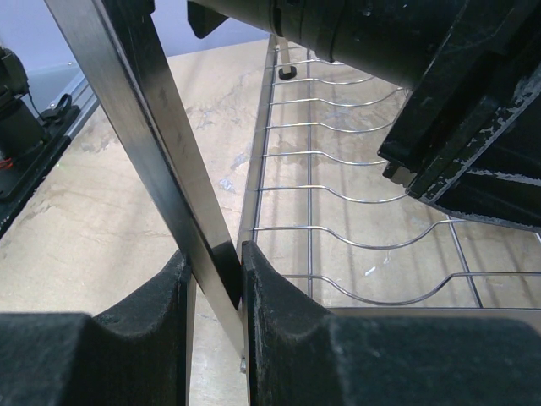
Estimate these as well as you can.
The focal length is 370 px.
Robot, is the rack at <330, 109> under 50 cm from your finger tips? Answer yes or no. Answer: Yes
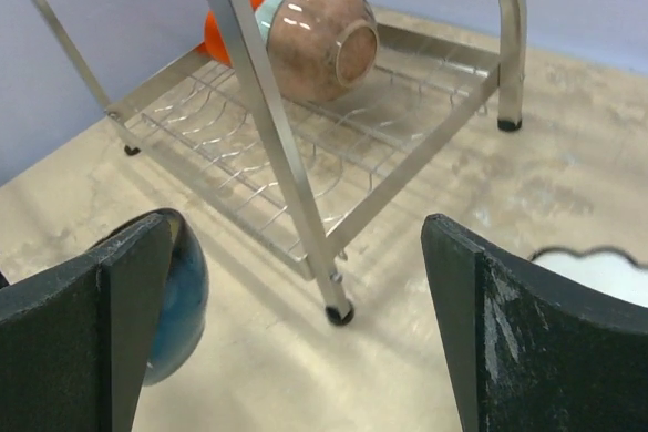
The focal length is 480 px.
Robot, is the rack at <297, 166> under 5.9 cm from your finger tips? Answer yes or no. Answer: No
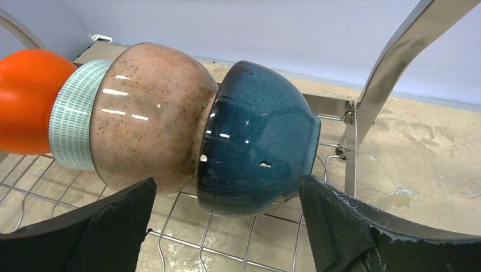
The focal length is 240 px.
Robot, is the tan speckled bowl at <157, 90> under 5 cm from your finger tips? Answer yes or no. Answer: No
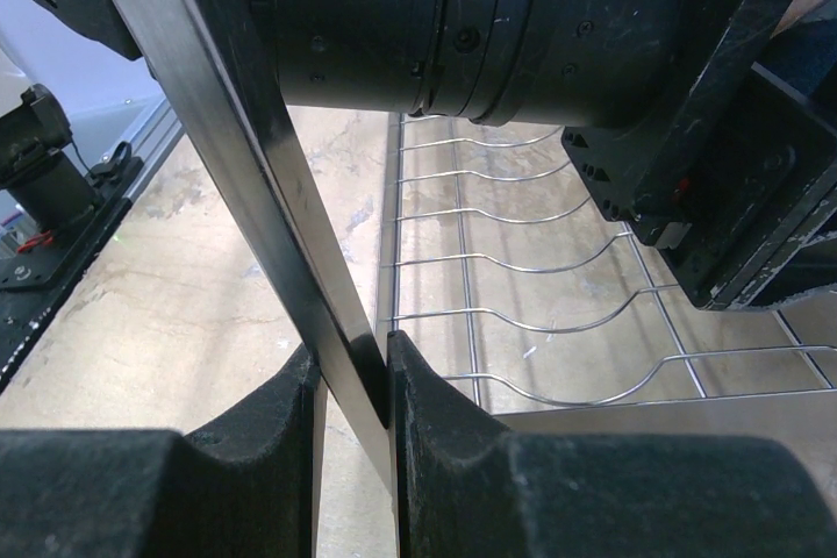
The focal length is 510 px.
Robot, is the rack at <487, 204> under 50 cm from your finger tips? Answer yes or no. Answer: Yes
